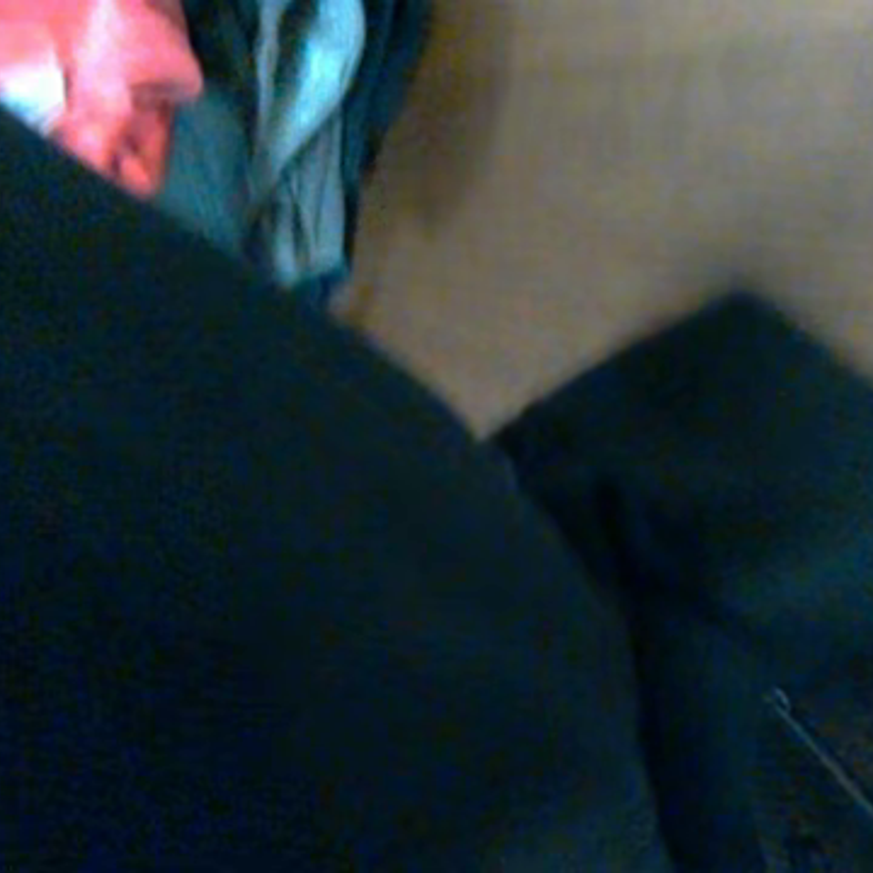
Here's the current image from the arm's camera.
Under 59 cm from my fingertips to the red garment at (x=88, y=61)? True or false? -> True.
